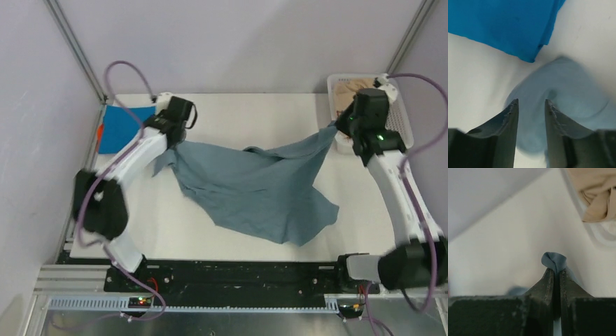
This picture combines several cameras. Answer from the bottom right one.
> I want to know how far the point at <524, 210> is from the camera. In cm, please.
Roughly 53.5 cm.
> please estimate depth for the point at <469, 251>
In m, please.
It's about 0.652 m away.
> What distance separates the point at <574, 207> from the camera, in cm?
The camera is 43.3 cm from the point at <574, 207>.
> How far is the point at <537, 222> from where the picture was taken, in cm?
Roughly 49.7 cm from the viewpoint.
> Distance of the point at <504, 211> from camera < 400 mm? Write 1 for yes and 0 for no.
0
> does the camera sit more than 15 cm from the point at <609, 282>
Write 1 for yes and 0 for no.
1
